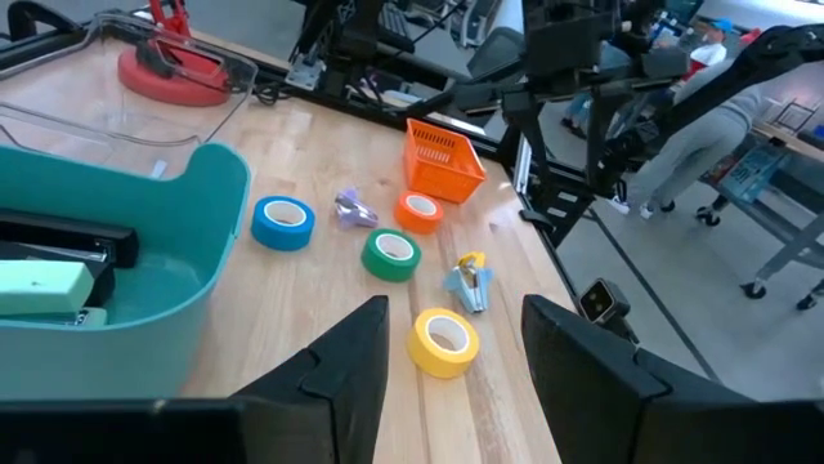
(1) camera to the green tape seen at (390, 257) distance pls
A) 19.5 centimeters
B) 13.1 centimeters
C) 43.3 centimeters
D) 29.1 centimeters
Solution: C) 43.3 centimeters
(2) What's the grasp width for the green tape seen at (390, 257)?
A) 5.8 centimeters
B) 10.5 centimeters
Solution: A) 5.8 centimeters
